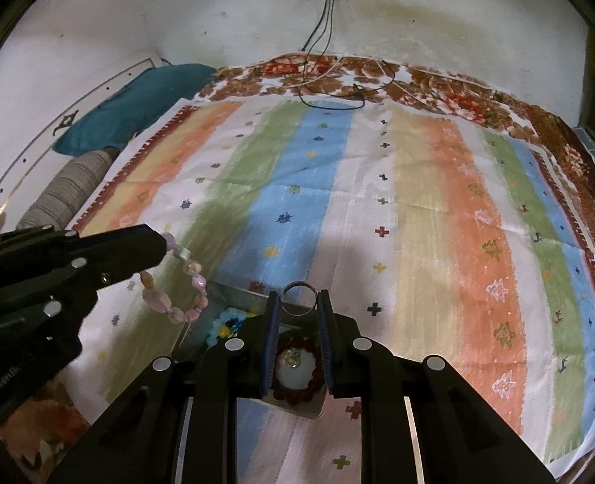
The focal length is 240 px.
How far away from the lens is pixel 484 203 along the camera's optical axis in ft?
1.090

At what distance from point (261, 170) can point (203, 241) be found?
174 mm

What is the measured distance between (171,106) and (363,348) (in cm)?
94.0

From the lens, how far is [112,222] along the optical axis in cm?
38.7

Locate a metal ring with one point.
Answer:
(299,298)

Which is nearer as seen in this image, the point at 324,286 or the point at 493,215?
the point at 324,286

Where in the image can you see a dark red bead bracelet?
[303, 393]

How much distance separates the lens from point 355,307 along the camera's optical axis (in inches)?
10.15

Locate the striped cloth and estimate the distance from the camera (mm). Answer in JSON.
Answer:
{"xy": [420, 221], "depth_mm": 318}

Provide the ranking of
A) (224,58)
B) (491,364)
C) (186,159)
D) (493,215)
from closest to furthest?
(491,364)
(493,215)
(186,159)
(224,58)

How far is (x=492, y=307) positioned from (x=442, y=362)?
27.0 cm

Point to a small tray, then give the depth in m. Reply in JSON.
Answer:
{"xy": [241, 296], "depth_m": 0.229}

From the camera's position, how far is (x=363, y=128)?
0.488 m

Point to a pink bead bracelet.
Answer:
[178, 296]

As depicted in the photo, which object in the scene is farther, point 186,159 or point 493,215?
point 186,159

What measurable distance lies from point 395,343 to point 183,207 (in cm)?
38.4

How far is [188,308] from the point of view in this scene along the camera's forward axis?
0.887 ft

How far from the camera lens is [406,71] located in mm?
620

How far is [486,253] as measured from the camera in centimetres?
27.6

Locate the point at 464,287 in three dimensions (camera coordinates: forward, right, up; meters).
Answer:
(0.254, 0.216, -0.059)

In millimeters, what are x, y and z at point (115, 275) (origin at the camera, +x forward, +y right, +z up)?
(79, -76, -14)

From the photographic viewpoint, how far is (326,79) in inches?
27.06
